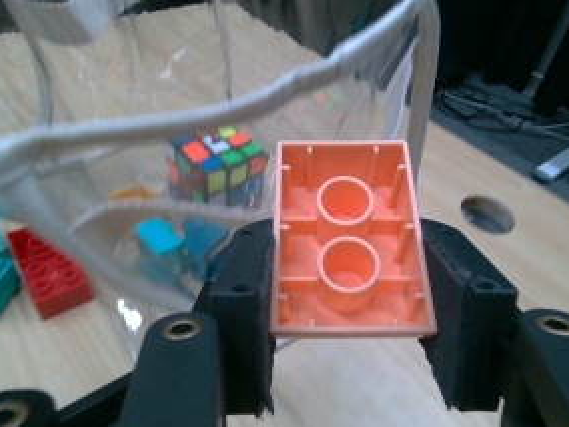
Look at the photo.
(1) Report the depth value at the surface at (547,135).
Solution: about 169.1cm
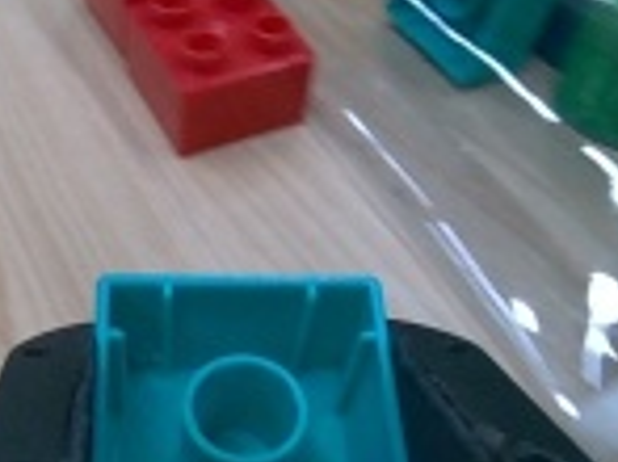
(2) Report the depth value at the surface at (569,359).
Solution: about 18.1cm
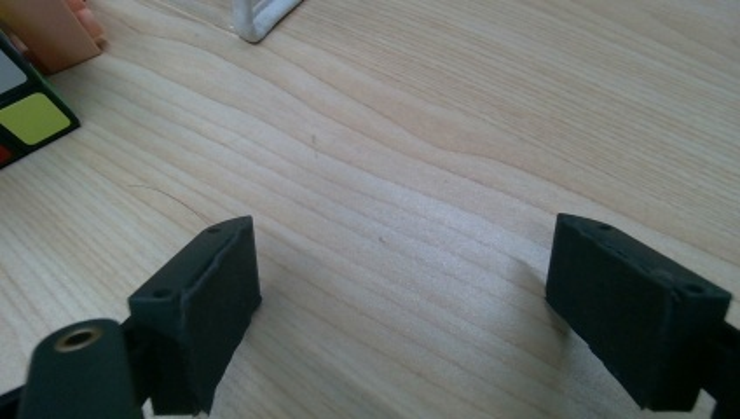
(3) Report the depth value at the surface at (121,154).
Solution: about 12.5cm
